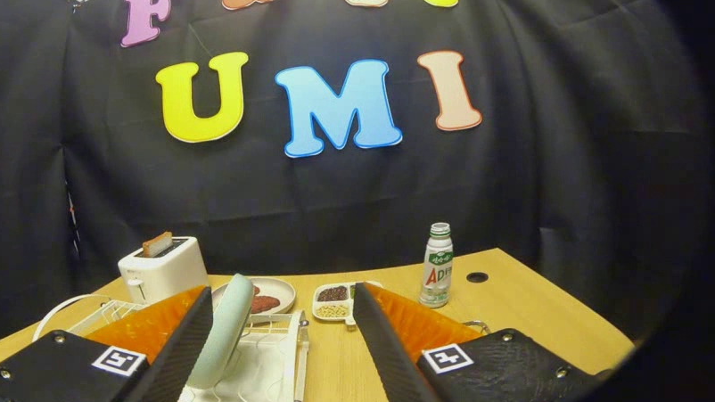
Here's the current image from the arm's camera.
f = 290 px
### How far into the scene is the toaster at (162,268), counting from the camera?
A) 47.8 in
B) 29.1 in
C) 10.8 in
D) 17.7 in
D) 17.7 in

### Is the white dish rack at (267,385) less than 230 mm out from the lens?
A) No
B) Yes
A) No

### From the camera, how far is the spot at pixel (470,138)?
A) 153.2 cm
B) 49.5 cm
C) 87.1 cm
C) 87.1 cm

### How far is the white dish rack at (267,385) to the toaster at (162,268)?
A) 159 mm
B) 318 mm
B) 318 mm

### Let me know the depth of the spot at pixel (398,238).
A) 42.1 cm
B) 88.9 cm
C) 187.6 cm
B) 88.9 cm

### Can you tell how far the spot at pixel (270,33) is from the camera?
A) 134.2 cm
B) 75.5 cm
B) 75.5 cm

